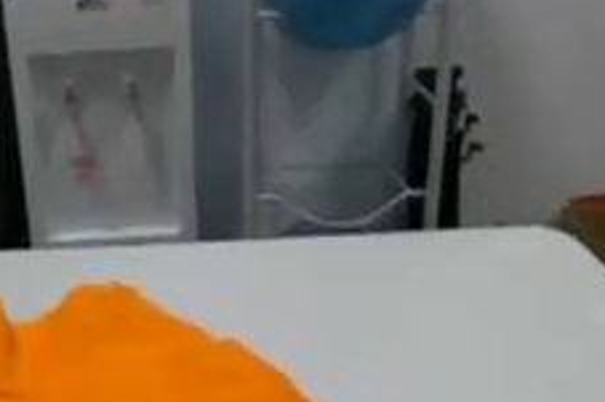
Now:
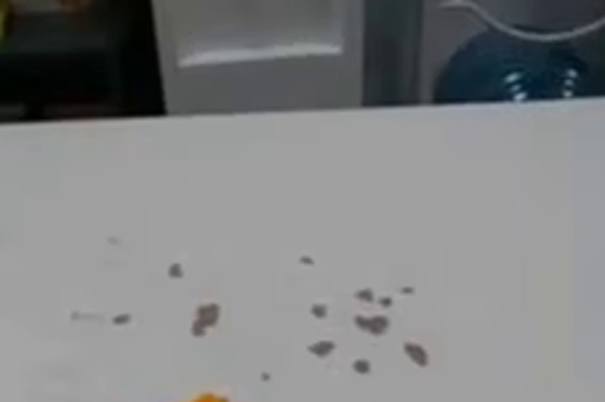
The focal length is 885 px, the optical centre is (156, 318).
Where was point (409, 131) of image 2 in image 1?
[207, 254]
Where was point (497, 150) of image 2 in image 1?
[258, 263]
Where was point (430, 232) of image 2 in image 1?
[217, 303]
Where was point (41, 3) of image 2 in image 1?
out of view
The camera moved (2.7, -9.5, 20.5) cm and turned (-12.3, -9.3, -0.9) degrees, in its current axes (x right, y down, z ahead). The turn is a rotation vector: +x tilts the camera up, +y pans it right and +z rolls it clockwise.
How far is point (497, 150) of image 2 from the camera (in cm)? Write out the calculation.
In image 1: (258, 263)
Lens distortion: small
With the camera's turn undone = (258, 263) rotated by (12.3, 9.3, 0.9) degrees = (418, 64)
Disparity in y = 64 - 150 = -86 px
Pixels from centre = 64 - 318 = -254 px
Depth = (focal length * move down - pixels from centre * move ahead) / disparity = (885 * (-9.5) - (-254) * 20.5) / (-86) = (-8407.5 - (-5207)) / (-86) = -3200.5 / (-86) = 37.2 cm
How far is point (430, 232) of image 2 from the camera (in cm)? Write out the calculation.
In image 1: (217, 303)
Lens distortion: small
With the camera's turn undone = (217, 303) rotated by (12.3, 9.3, 0.9) degrees = (370, 108)
Disparity in y = 108 - 232 = -124 px
Pixels from centre = 108 - 318 = -210 px
Depth = (focal length * move down - pixels from centre * move ahead) / disparity = (885 * (-9.5) - (-210) * 20.5) / (-124) = (-8407.5 - (-4305)) / (-124) = -4102.5 / (-124) = 33.1 cm
